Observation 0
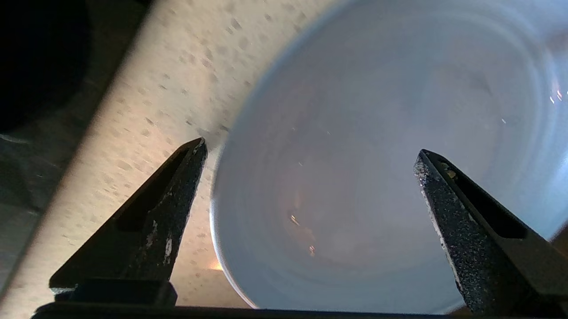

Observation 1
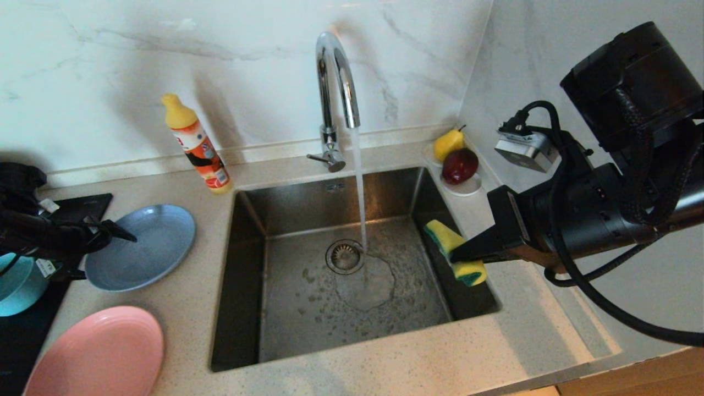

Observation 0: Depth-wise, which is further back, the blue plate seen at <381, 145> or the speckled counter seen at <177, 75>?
the blue plate
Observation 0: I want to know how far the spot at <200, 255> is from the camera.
approx. 15.5 centimeters
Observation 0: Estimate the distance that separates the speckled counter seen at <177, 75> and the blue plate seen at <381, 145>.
approx. 10.2 centimeters
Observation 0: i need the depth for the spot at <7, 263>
approx. 12.9 centimeters
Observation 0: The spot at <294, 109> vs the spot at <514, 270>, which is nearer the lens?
the spot at <514, 270>
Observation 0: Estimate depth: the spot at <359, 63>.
approx. 12.5 centimeters
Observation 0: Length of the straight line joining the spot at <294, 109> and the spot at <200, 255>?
approx. 9.3 centimeters
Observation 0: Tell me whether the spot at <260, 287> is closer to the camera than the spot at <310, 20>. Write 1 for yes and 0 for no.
0
